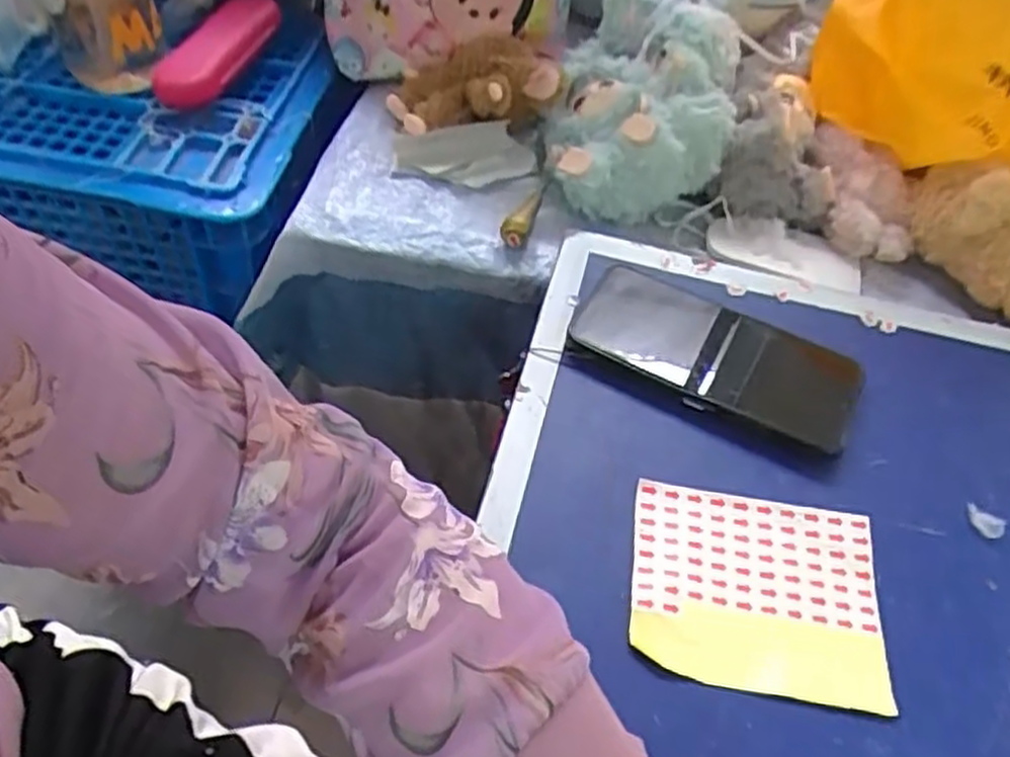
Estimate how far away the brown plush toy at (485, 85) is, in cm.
60.5
